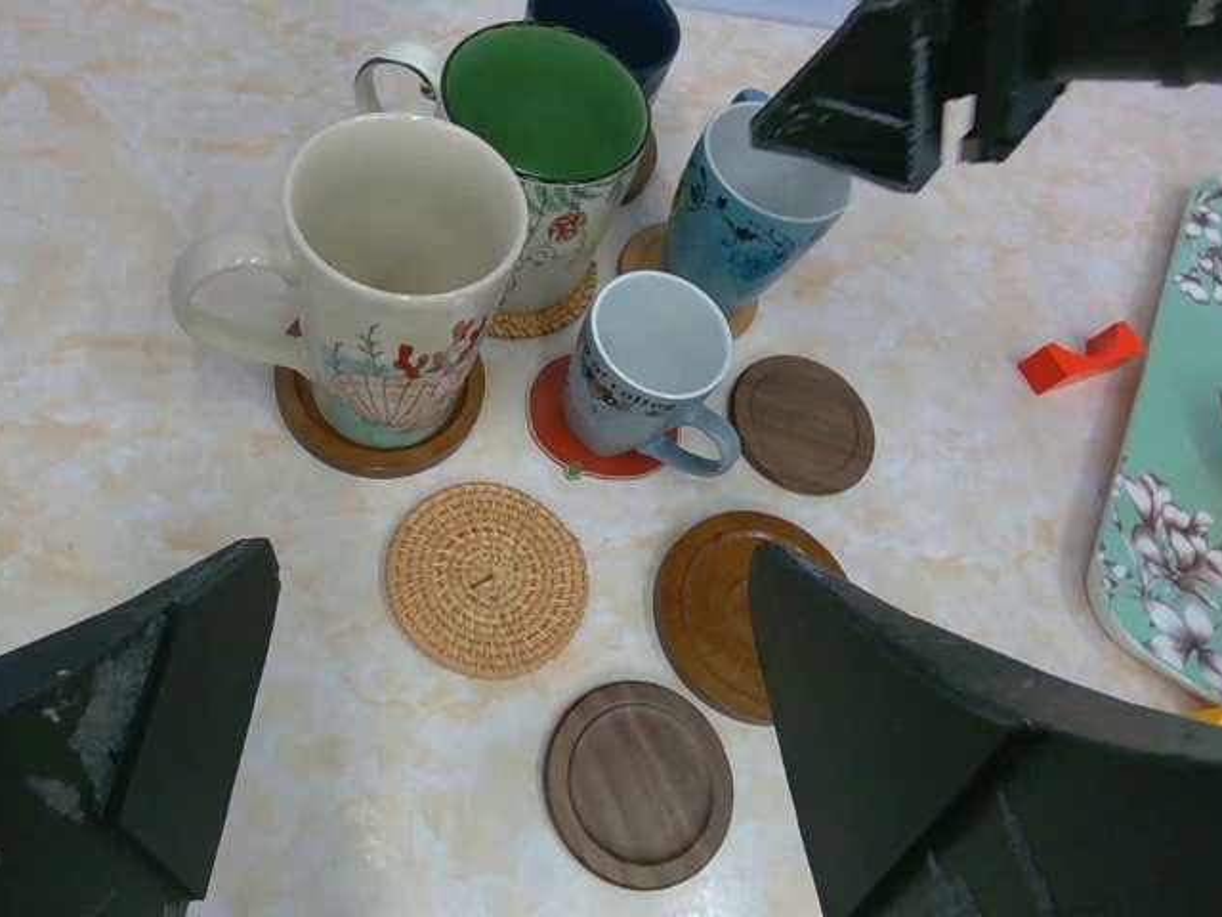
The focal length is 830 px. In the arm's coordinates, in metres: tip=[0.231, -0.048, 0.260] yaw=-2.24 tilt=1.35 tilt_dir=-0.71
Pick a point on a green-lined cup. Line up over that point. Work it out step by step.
Green-lined cup: at (529, 85)
Going straight down, the gripper lands at: (403, 752)
Offset right in the image ≈ 0.038 m
Offset up in the image ≈ 0.309 m
Image right, in the arm's axes = (cos(yaw), sin(yaw)) = (cos(-2.24), sin(-2.24)) = (-0.620, -0.784)
Image up, in the arm's axes = (-sin(yaw), cos(yaw)) = (0.784, -0.620)
Move = offset right · image right + offset up · image up = 0.038 · (-0.620, -0.784) + 0.309 · (0.784, -0.620) = (0.219, -0.221) m
New position = tip + move = (0.231, -0.048) + (0.219, -0.221) = (0.450, -0.269) m
Distance to move = √(0.219² + (-0.221)²) = 0.311 m
Lined up before the move (within 0.02 m)? 0.311 ≥ 0.02, so no
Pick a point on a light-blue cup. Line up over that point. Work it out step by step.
Light-blue cup: at (737, 209)
Going straight down, the gripper lands at: (403, 752)
Offset right in the image ≈ 0.140 m
Offset up in the image ≈ 0.238 m
Image right, in the arm's axes = (cos(yaw), sin(yaw)) = (cos(-2.24), sin(-2.24)) = (-0.620, -0.784)
Image up, in the arm's axes = (-sin(yaw), cos(yaw)) = (0.784, -0.620)
Move = offset right · image right + offset up · image up = 0.140 · (-0.620, -0.784) + 0.238 · (0.784, -0.620) = (0.100, -0.257) m
New position = tip + move = (0.231, -0.048) + (0.100, -0.257) = (0.331, -0.305) m
Distance to move = √(0.100² + (-0.257)²) = 0.276 m
Lined up before the move (within 0.02 m)? 0.276 ≥ 0.02, so no
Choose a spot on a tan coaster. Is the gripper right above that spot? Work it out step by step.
Tan coaster: at (484, 554)
Going straight down, the gripper lands at: (403, 752)
Offset right in the image ≈ 0.034 m
Offset up in the image ≈ 0.092 m
Image right, in the arm's axes = (cos(yaw), sin(yaw)) = (cos(-2.24), sin(-2.24)) = (-0.620, -0.784)
Image up, in the arm's axes = (-sin(yaw), cos(yaw)) = (0.784, -0.620)
Move = offset right · image right + offset up · image up = 0.034 · (-0.620, -0.784) + 0.092 · (0.784, -0.620) = (0.051, -0.084) m
New position = tip + move = (0.231, -0.048) + (0.051, -0.084) = (0.282, -0.132) m
Distance to move = √(0.051² + (-0.084)²) = 0.098 m
Lined up (within 0.02 m)? 0.098 ≥ 0.02, so no
